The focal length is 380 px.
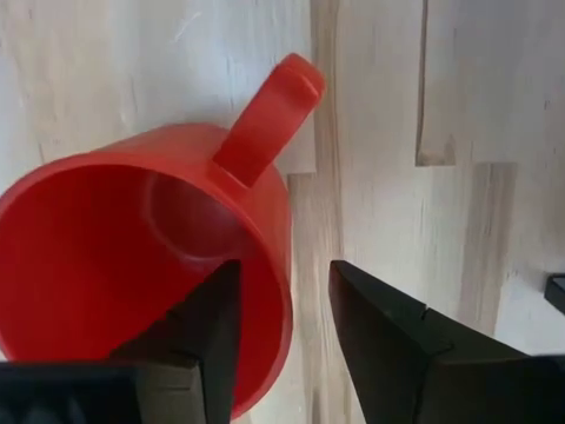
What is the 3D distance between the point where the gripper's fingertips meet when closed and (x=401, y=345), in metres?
0.044

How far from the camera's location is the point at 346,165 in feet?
0.590

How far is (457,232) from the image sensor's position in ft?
0.616

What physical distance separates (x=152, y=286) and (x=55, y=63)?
11.2cm

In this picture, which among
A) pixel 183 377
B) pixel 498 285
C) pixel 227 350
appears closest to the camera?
pixel 183 377

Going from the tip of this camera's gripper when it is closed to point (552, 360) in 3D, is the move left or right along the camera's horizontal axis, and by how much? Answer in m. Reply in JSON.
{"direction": "right", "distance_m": 0.025}

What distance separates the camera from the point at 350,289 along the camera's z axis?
93 millimetres

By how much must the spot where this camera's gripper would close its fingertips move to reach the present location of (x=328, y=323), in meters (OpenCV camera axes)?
(0.021, 0.042, 0.101)

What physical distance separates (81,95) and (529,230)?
218 millimetres

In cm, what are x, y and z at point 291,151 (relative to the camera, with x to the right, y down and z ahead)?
(0.4, -2.8, 17.9)

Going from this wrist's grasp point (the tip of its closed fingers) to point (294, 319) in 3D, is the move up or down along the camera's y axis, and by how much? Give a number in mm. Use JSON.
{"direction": "down", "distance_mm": 41}

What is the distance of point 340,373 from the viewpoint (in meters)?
0.223

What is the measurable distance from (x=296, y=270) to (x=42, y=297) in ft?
0.384

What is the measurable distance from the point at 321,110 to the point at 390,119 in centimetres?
3.0

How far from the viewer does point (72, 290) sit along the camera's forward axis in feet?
0.431

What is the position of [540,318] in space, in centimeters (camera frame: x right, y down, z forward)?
(13.0, 5.4, 20.0)

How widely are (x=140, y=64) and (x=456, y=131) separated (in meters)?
0.143

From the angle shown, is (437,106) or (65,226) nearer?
(65,226)

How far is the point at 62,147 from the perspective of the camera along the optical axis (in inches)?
7.24

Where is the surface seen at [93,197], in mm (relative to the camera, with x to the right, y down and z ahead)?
(-72, -6, 143)

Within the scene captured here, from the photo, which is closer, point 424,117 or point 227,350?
point 227,350

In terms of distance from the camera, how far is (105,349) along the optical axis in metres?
0.131

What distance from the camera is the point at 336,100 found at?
0.170 meters

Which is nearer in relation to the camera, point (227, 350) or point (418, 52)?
point (227, 350)

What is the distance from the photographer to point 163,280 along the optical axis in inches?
6.77

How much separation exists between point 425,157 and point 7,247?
6.41 inches

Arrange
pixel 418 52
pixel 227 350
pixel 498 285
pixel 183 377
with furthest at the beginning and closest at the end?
pixel 498 285 → pixel 418 52 → pixel 227 350 → pixel 183 377
